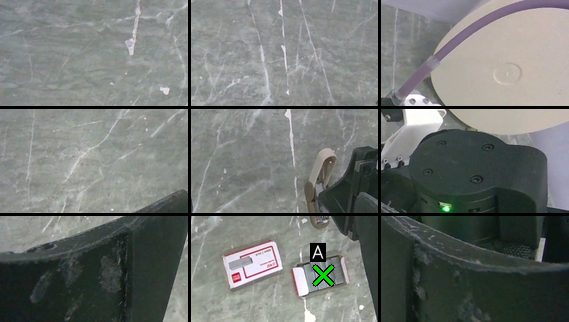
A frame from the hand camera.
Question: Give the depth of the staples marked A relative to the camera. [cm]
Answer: 38.3 cm

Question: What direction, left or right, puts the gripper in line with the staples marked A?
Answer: right

